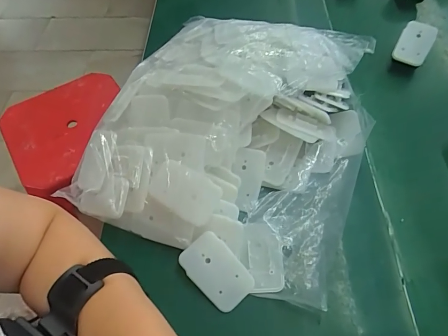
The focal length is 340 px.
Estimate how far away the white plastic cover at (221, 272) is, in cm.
31.8
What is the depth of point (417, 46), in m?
0.460
